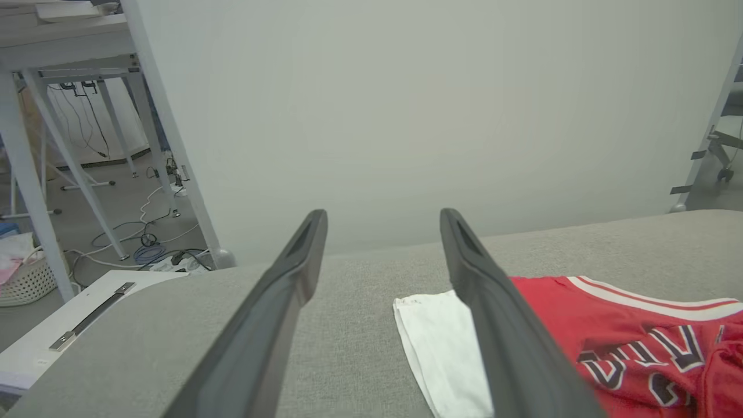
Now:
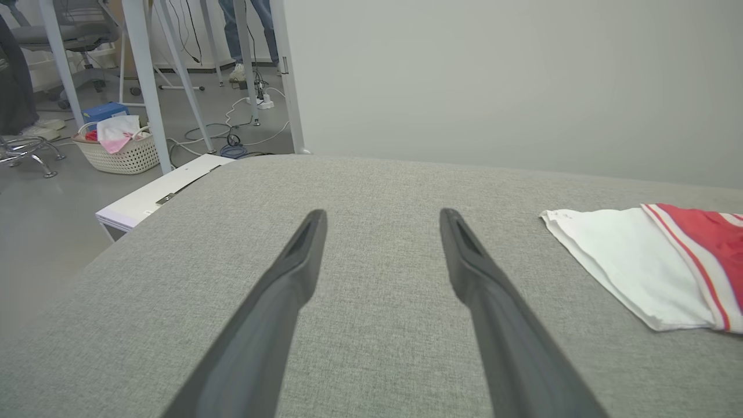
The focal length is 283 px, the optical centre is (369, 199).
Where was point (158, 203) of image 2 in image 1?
[52, 348]
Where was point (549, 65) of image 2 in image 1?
[433, 141]
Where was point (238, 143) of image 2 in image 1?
[154, 241]
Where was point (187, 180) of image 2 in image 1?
[88, 309]
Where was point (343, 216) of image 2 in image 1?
hidden
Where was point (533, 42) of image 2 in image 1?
[414, 125]
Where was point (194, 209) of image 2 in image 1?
[74, 384]
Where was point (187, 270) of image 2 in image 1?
out of view
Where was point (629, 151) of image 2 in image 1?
[519, 197]
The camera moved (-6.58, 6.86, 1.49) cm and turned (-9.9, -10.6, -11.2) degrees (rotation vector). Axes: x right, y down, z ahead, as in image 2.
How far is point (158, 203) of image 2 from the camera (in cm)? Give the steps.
Match in image 1: (52, 348)
Lens distortion: too large to triangulate
Estimated depth ≈ 65.2 cm
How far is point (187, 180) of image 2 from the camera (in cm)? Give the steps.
Match in image 1: (88, 309)
Lens distortion: too large to triangulate
Estimated depth ≈ 74.6 cm
